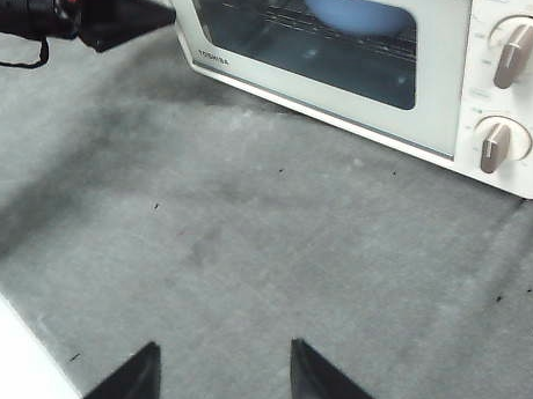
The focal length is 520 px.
According to the wrist camera, the blue bowl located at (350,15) sits relative to the claw's center line at 8.2 cm up.
For the fingertips to be even with the blue bowl, the arm must advance 29.4 cm.
I need to move sideways to line up with the blue bowl, and the move is 8.9 cm right.
